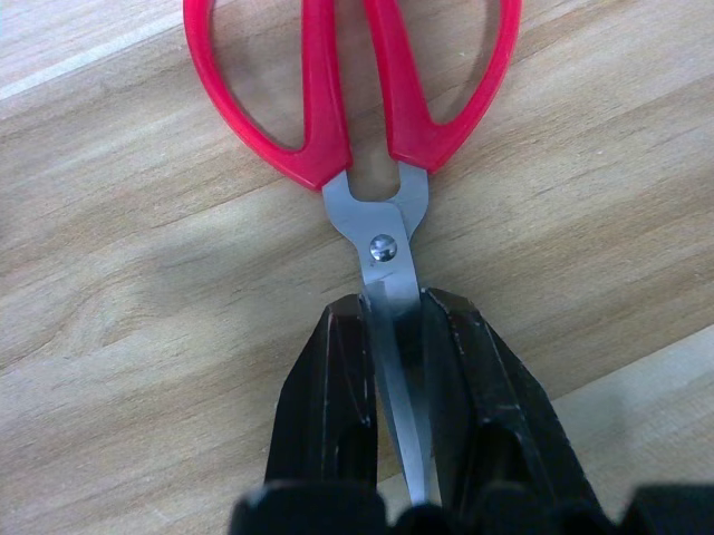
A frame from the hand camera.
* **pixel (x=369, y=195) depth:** 0.111 m
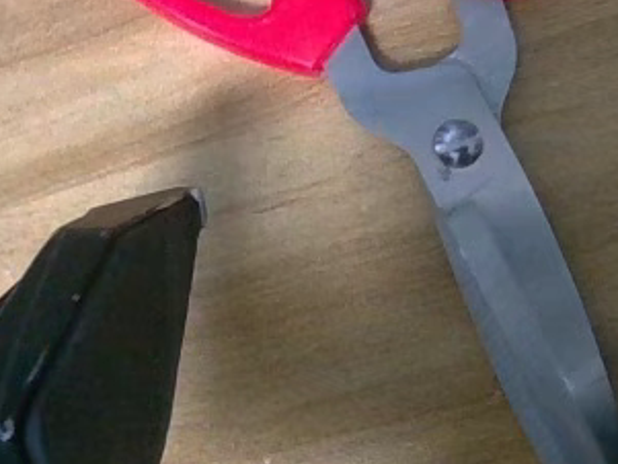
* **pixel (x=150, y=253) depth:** 0.088 m
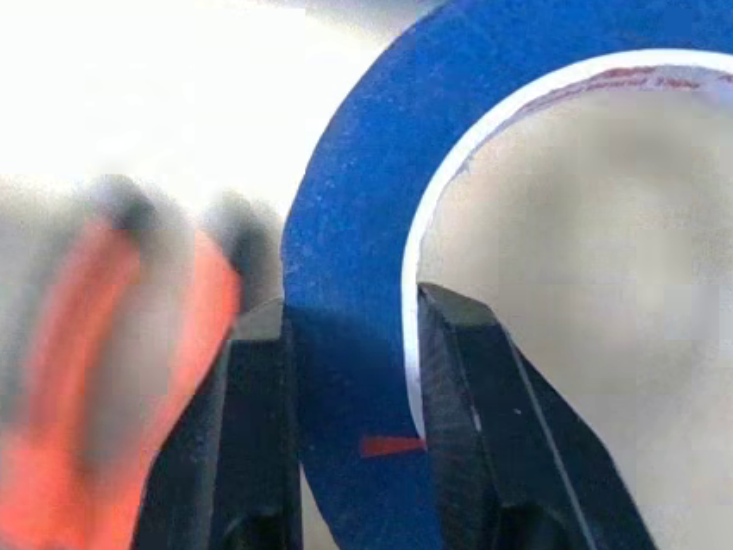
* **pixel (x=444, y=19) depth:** 0.104 m
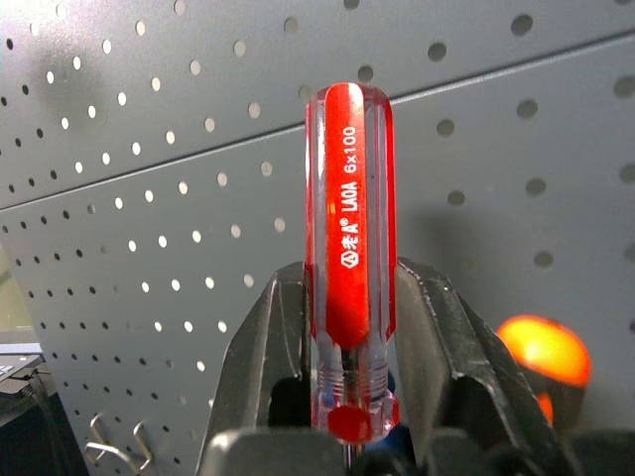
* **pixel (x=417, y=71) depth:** 0.132 m
